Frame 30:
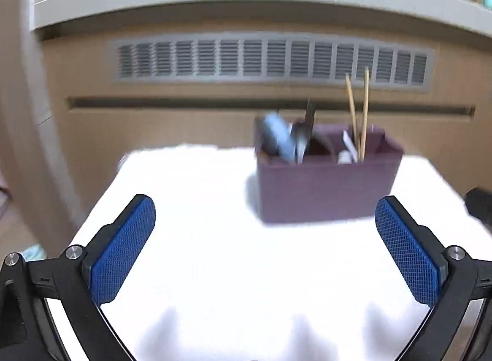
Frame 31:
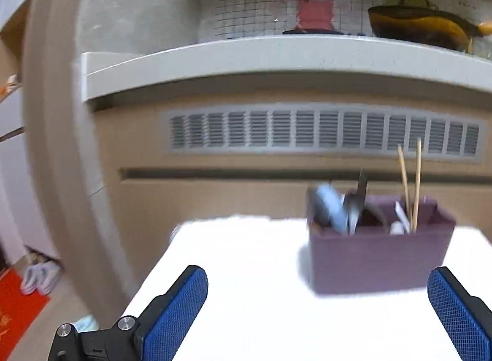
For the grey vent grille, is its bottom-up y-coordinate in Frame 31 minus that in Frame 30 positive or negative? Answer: Negative
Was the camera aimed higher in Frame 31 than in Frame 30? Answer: Yes
